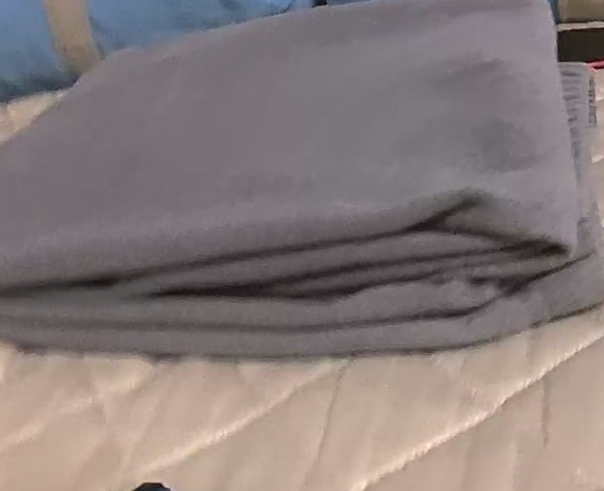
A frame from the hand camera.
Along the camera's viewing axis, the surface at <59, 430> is 21.2 centimeters out.
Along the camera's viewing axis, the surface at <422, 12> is 29.4 centimeters out.
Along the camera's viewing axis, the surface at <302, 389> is 19.9 centimeters out.
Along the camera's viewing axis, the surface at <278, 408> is 19.6 centimeters out.
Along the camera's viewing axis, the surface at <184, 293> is 22.8 centimeters out.
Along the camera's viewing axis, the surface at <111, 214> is 24.3 centimeters out.
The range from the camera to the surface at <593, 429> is 15.8 centimeters.
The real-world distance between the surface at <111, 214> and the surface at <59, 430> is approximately 7.7 centimeters.
